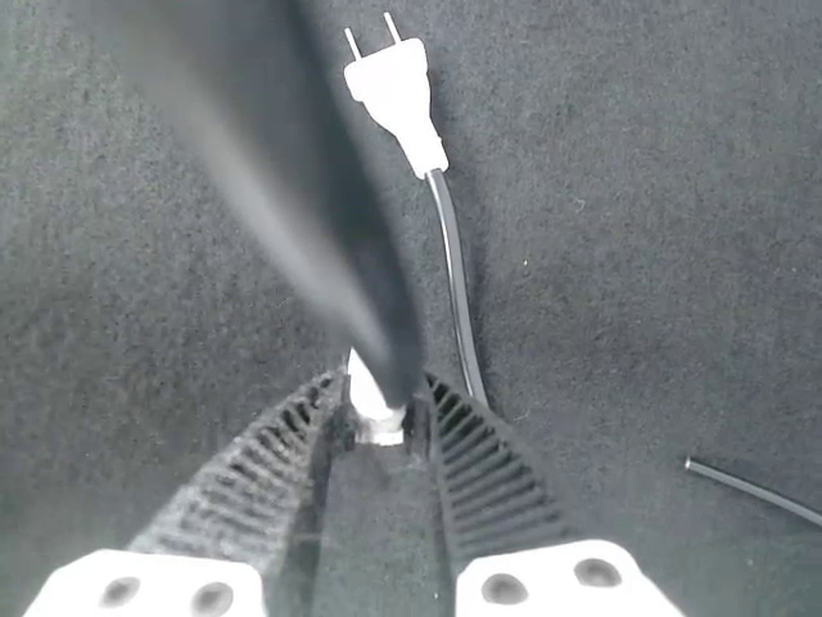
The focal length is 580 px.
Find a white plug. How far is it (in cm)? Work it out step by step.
Position in the image: (387, 80)
Opposite edges: (363, 104), (429, 90)
Apparent size = √((429 - 363)² + (104 - 90)²) = 67 px
Actual size ≈ 2.0 cm
Distance = focal length · actual size / apparent size = 580 · 2.0 / 67 = 17.3 cm
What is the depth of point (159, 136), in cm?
17.9
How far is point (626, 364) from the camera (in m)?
0.170
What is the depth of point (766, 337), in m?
0.168
